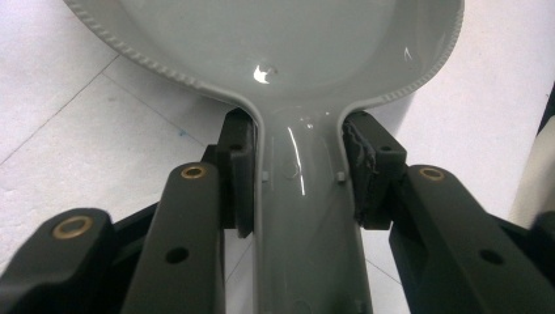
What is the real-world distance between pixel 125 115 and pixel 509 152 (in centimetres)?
19.6

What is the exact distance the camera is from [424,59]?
0.378ft

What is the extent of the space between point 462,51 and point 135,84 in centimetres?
17.8

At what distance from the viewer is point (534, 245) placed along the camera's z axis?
63 millimetres

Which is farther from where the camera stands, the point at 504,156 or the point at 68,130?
the point at 504,156

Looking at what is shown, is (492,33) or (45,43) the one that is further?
(492,33)

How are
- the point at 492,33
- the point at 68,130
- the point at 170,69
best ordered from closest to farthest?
the point at 170,69 → the point at 68,130 → the point at 492,33

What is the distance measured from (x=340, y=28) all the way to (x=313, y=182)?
83 millimetres

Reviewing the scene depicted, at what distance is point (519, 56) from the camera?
175 millimetres

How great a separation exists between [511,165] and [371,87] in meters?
0.10

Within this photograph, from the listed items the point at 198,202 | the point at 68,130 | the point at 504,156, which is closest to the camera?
the point at 198,202

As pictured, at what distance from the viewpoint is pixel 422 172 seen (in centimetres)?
7.7

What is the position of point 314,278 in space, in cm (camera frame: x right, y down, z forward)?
(1.1, 3.4, 7.8)

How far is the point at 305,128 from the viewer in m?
0.10

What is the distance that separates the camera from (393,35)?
13.4cm

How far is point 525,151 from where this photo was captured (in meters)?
0.16

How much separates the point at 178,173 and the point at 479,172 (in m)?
0.15

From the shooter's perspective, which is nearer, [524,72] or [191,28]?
[191,28]

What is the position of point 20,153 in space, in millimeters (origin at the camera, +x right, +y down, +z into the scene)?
(-94, -1, 103)

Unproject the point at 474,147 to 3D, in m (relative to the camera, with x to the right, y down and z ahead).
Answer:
(0.106, -0.005, 0.150)

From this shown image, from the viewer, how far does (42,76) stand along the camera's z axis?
0.367 feet

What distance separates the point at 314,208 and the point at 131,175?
0.238 feet

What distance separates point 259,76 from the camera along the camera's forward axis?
116 mm
